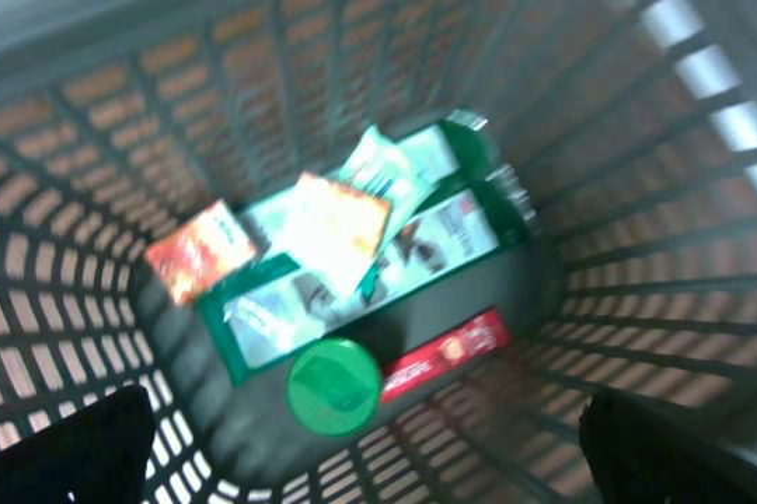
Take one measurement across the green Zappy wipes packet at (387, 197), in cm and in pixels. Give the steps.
Real size ~ 7.5 cm
Opposite edges: (346, 161), (410, 217)
Size in the image = sqrt((410 - 346)**2 + (217 - 161)**2) = 85 px
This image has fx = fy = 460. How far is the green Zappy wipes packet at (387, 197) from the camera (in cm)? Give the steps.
Distance = focal length * real size / size in the image = 460 * 7.5 / 85 = 40.6 cm
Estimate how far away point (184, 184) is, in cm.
32.8
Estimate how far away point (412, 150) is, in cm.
42.5
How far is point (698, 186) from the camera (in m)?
0.269
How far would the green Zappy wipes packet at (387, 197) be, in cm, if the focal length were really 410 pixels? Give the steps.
Distance = focal length * real size / size in the image = 410 * 7.5 / 85 = 36.2 cm
